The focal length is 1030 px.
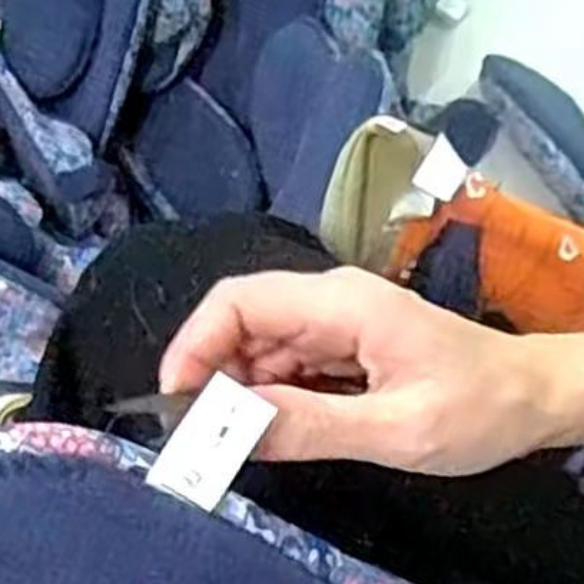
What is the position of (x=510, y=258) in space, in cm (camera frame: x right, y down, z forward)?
(10.7, -1.6, 51.9)

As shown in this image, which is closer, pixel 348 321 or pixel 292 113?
pixel 348 321

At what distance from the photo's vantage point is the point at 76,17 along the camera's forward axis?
921 mm

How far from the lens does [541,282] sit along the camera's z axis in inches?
20.52

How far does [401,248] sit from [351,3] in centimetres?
45.3

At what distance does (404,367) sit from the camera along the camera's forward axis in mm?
311

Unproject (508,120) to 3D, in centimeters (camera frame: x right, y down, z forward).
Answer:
(20.0, -15.8, 97.8)

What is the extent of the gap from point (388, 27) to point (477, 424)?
680 mm

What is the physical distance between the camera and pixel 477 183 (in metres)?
0.508

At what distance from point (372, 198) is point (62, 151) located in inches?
17.27

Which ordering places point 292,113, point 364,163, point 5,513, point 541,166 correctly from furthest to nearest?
point 541,166 → point 292,113 → point 364,163 → point 5,513

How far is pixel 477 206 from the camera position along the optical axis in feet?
1.677

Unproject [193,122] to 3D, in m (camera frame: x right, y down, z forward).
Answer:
(-0.089, -0.154, 0.930)

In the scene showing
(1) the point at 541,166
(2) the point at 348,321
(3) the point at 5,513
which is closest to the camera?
(3) the point at 5,513

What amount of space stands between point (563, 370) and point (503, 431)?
36 mm

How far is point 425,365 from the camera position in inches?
12.31

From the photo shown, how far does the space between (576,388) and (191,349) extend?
0.405 feet

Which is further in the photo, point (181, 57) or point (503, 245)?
point (181, 57)

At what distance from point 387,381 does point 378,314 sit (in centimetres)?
2.1

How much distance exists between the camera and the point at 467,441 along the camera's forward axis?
0.309 meters

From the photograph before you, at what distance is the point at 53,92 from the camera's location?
36.06 inches

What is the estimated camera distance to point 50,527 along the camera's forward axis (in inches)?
10.55

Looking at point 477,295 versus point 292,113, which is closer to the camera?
point 477,295
